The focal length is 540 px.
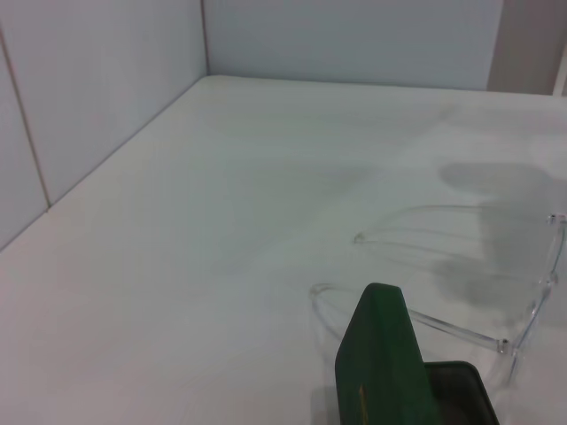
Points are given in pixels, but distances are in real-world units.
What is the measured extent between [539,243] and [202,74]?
1.707ft

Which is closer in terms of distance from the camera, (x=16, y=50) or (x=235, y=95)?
(x=16, y=50)

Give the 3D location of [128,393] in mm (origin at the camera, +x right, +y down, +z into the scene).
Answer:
(-87, 104, 315)

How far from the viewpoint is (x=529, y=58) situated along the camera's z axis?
160.1 cm

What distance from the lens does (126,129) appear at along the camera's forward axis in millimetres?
594

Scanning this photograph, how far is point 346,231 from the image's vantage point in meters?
0.448

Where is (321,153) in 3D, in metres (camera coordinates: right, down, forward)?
(0.046, -0.065, 0.571)

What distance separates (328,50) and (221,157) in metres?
0.262

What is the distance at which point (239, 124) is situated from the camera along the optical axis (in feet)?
2.105

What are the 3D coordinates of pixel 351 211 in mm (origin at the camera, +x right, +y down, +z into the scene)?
(65, -4, 474)

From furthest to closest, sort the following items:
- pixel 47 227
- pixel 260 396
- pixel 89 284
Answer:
pixel 47 227 > pixel 89 284 > pixel 260 396

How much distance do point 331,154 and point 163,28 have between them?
0.866ft

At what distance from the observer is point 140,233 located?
1.487 feet

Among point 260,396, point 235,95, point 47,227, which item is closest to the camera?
point 260,396

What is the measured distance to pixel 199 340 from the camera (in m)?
0.349

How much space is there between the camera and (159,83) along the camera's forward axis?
2.149 feet

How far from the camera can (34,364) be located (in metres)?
0.336

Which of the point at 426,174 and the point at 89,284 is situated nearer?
the point at 89,284

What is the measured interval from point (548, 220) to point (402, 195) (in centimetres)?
12.1

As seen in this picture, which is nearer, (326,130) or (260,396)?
(260,396)

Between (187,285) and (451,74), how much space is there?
1.602 ft

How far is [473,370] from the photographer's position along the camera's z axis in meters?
0.310

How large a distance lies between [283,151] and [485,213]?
0.709 ft
